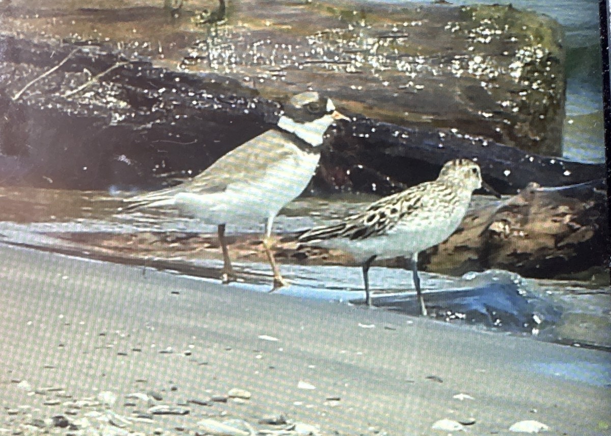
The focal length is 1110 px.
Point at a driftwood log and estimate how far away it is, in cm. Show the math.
Location: (473, 245)
Edge pixels: (54, 249), (605, 232)
Span in pixels = √((605 - 54)² + (249 - 232)²) = 551 px
Physical span ≈ 38.1 cm
Depth = focal length × physical span / span in pixels = 1110 × 38.1 / 551 = 76.8 cm
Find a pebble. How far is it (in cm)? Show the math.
Location: (168, 410)
Edge pixels: (147, 409), (190, 411)
Span in pixels = √((190 - 147)² + (411 - 409)²) = 43 px
Physical span ≈ 2.8 cm
Depth = focal length × physical span / span in pixels = 1110 × 2.8 / 43 = 72.3 cm
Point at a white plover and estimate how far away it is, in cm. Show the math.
Location: (254, 176)
Edge pixels: (125, 209), (337, 111)
Span in pixels = √((337 - 125)² + (209 - 111)²) = 234 px
Physical span ≈ 16.2 cm
Depth = focal length × physical span / span in pixels = 1110 × 16.2 / 234 = 76.8 cm
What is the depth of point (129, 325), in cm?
75.5
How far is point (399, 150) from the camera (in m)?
0.772
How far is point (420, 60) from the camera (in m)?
0.782
